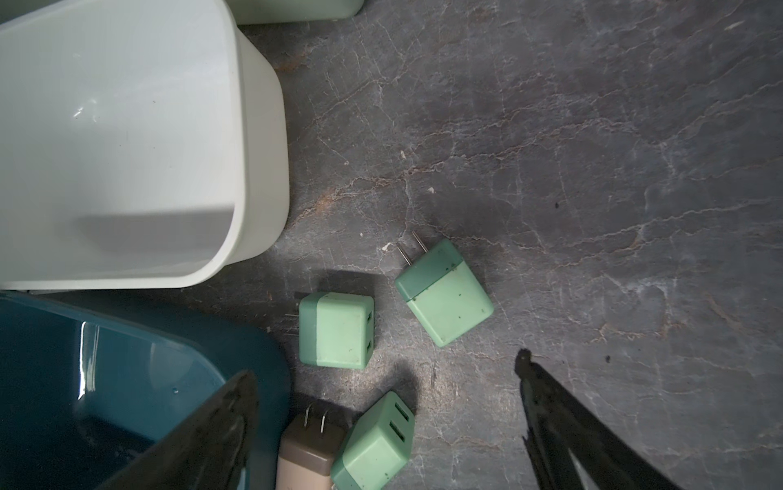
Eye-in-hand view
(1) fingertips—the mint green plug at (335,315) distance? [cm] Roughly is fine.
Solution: 9
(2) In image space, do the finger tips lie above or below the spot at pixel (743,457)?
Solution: above
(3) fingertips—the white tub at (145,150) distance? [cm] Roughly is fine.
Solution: 28
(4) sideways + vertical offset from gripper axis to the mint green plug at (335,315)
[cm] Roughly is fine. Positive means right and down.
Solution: [-3, 3]
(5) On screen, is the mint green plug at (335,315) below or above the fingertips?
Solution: above
